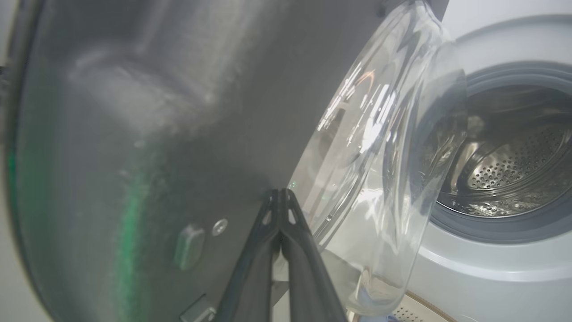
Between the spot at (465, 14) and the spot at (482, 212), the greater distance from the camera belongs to the spot at (482, 212).
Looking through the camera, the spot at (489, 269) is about 40.5 centimeters away.
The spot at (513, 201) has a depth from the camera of 37.5 centimeters.
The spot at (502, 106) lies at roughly 32.1 centimeters from the camera.
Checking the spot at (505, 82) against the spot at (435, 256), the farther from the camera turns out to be the spot at (435, 256).
